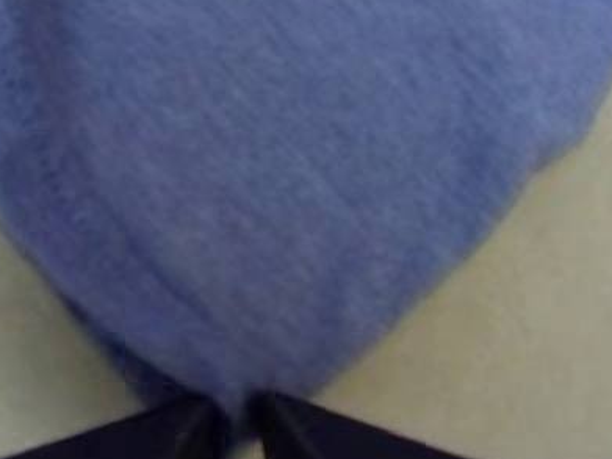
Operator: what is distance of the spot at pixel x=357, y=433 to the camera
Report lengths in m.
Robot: It's 0.077 m away.
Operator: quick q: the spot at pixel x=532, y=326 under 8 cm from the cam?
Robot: No.
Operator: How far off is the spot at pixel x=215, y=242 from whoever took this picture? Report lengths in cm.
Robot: Roughly 11.8 cm from the viewpoint.
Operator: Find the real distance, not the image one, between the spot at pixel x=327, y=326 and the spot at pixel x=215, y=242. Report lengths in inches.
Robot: Around 1.3 in, point to point.
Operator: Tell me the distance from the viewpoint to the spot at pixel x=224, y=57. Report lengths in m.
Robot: The depth is 0.117 m.
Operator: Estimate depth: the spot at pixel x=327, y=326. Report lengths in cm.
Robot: Looks like 12.6 cm.
